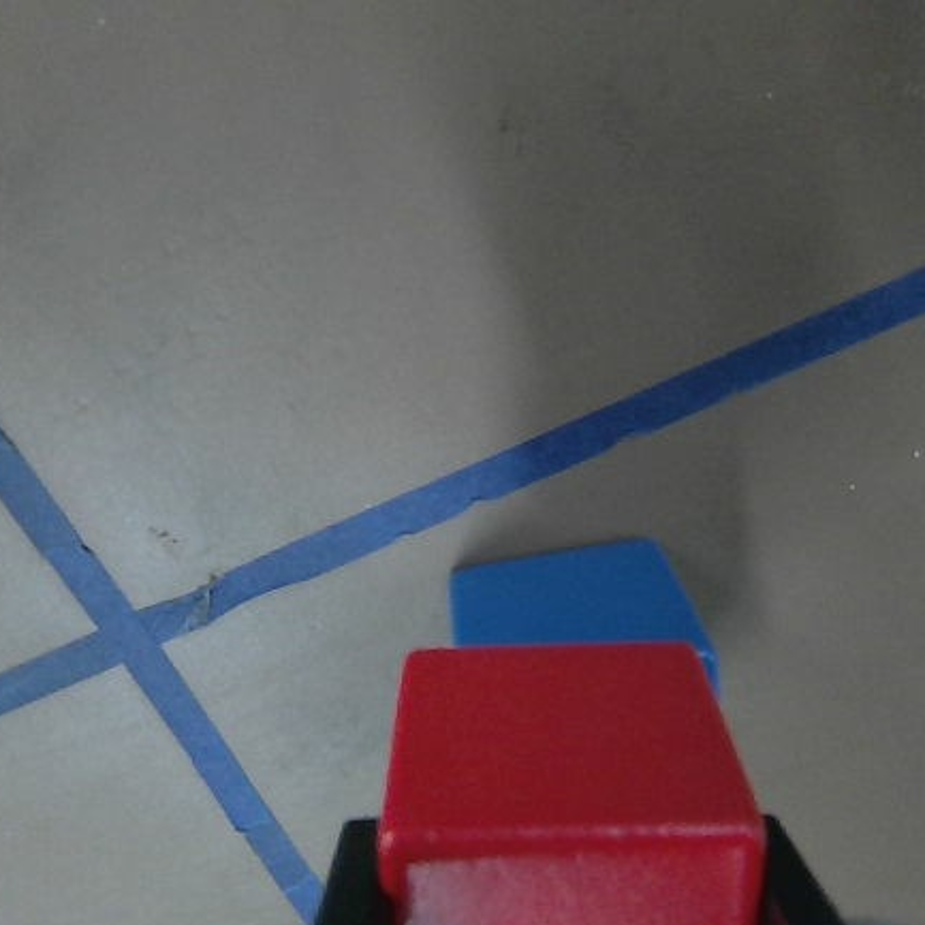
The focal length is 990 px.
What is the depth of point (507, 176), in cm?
19.3
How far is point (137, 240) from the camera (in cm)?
19.3
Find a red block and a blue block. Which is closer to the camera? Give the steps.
Red block: pixel (573, 842), depth ≈ 13.4 cm
Blue block: pixel (601, 592), depth ≈ 21.0 cm
Depths: 13.4 < 21.0
Closer: red block
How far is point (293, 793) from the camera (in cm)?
25.1
